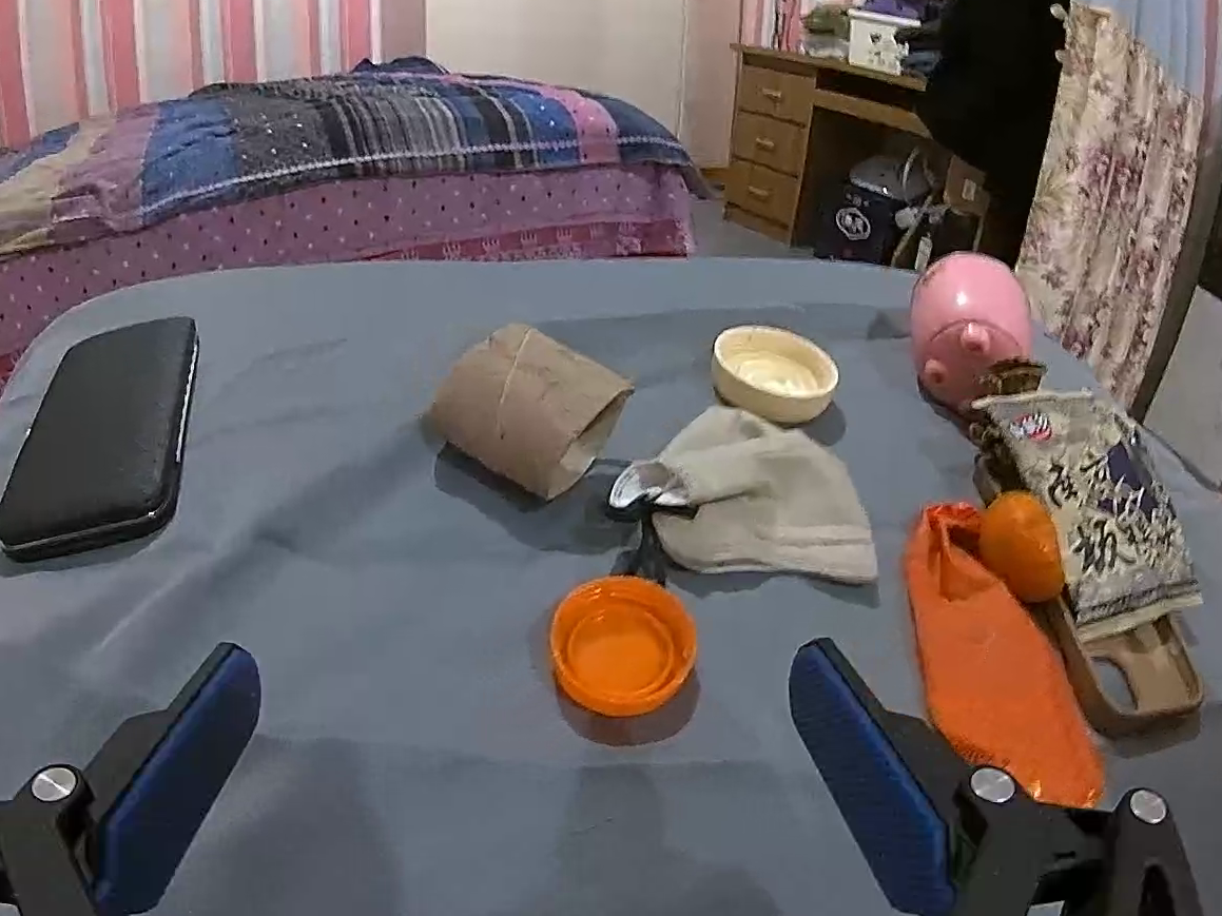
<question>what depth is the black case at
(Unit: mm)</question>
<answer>About 212 mm.</answer>
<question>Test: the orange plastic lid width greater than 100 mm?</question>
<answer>Nope.</answer>
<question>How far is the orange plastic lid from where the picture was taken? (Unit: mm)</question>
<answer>About 178 mm.</answer>
